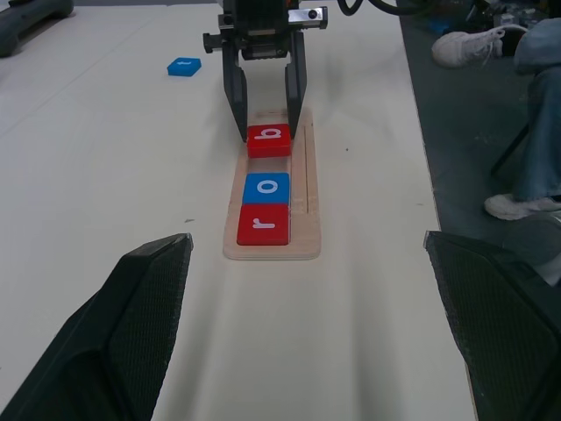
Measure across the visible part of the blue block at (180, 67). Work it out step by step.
True size: about 3.7 cm
Endpoints: (167, 67), (201, 67)
Apparent size = 201 - 167 = 34 px
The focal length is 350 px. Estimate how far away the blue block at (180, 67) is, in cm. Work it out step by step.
Depth = focal length * true size / apparent size = 350 * 3.7 / 34 = 38.1 cm
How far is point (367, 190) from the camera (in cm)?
24.2
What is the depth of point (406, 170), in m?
0.254
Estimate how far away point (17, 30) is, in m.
0.474
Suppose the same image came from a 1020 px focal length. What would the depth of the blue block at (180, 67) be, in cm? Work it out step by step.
Depth = focal length * true size / apparent size = 1020 * 3.7 / 34 = 111.0 cm
